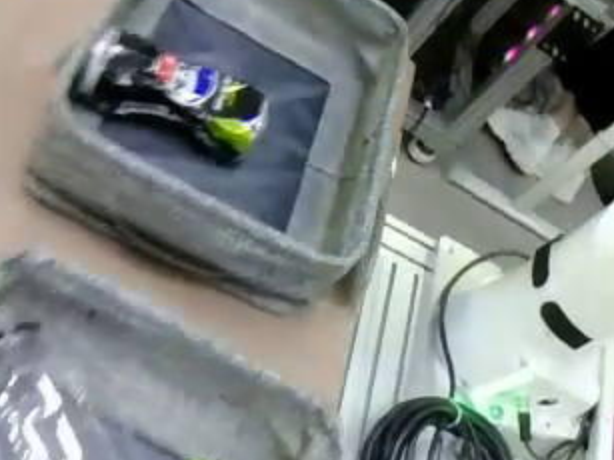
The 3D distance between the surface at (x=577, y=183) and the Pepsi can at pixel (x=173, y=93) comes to 1.894m.
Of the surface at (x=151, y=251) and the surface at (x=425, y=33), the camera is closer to the surface at (x=151, y=251).
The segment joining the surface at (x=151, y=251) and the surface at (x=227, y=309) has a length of 0.066m.
